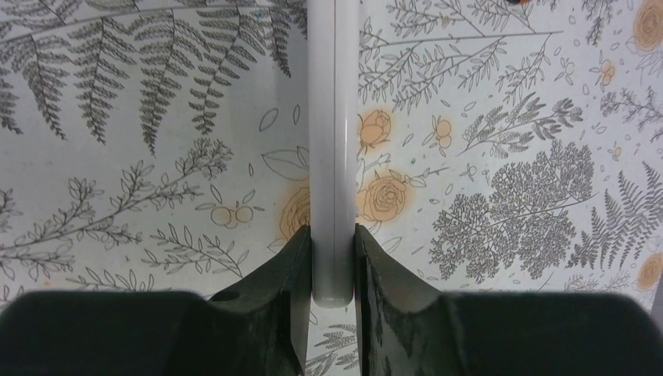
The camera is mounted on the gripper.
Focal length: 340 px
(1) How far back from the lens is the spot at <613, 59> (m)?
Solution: It's 0.234 meters away.
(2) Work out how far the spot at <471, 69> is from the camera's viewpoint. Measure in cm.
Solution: It's 19.0 centimeters away.
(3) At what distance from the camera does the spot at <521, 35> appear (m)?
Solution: Somewhere near 0.198 meters.
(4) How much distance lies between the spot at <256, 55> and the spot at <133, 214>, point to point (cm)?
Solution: approx 8.6 centimeters
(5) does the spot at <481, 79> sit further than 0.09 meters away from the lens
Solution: Yes
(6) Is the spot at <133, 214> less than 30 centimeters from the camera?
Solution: Yes
